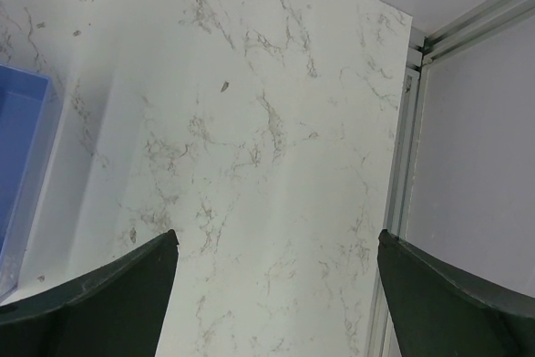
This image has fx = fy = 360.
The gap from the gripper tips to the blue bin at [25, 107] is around 28.3 cm.
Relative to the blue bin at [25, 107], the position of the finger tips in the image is lower.
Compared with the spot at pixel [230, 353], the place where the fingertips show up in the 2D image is higher.
